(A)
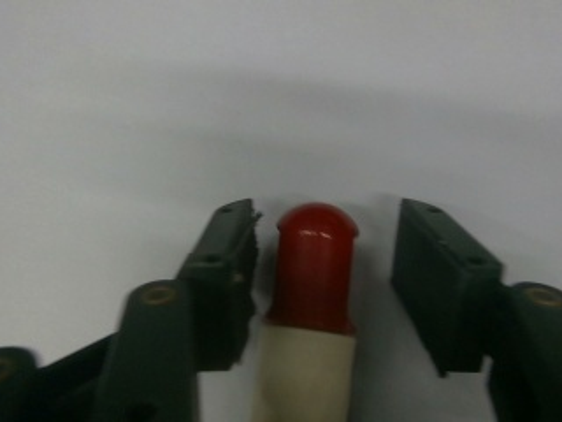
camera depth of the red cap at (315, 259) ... 0.090 meters
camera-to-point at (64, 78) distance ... 0.137 meters
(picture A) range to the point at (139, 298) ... 0.064 meters
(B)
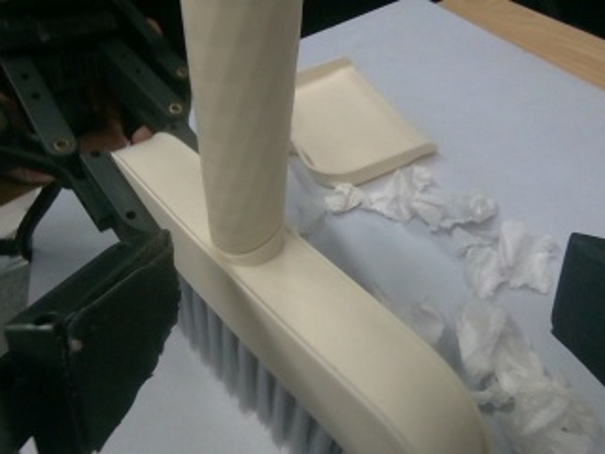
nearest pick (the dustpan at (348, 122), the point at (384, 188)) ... The point at (384, 188)
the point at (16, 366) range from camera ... 0.054 meters
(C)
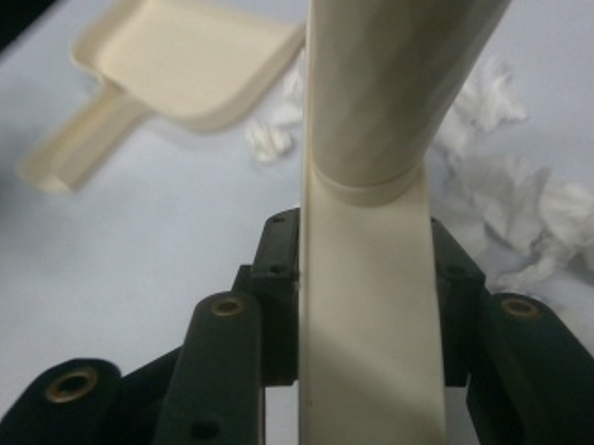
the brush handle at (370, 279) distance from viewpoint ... 0.080 meters
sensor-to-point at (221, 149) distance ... 0.242 meters
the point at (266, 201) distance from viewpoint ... 0.216 meters
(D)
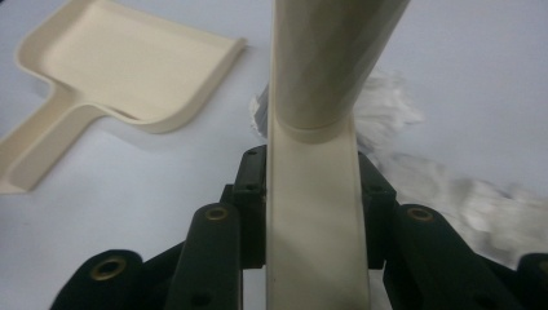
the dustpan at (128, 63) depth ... 0.231 meters
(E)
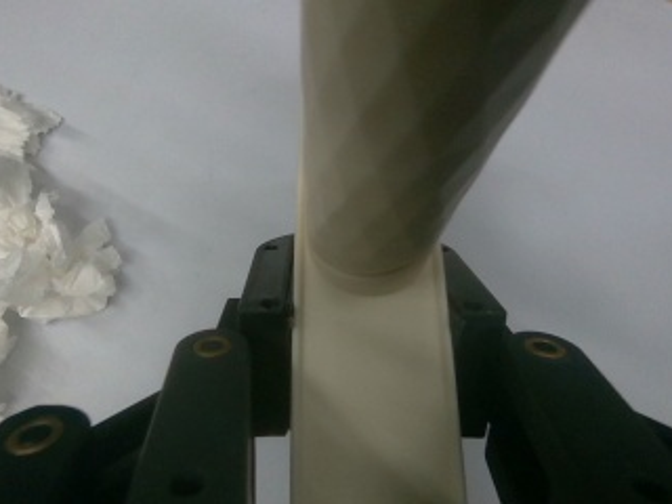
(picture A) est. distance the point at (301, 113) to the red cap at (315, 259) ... 0.056 meters
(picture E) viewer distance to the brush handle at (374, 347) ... 0.079 meters
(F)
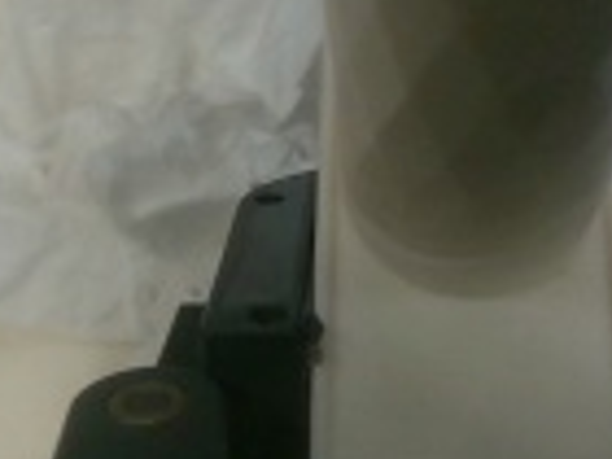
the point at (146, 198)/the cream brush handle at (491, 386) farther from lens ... The point at (146, 198)
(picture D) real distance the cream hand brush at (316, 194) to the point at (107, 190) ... 0.161 meters
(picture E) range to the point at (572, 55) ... 0.225 meters
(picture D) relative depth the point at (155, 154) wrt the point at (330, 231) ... 0.117 meters
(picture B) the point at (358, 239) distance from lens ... 0.292 meters
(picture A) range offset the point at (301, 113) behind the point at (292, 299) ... 0.041 meters
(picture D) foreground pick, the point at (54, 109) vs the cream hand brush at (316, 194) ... The cream hand brush at (316, 194)
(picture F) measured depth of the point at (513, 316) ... 0.081 meters
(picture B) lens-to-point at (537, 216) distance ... 0.271 meters
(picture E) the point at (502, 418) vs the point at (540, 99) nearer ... The point at (502, 418)
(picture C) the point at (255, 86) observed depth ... 0.241 meters
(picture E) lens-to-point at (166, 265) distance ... 0.174 meters
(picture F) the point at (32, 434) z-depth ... 0.151 meters
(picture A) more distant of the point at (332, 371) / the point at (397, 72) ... The point at (397, 72)
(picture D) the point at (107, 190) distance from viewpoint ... 0.185 meters
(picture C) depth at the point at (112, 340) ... 0.205 meters
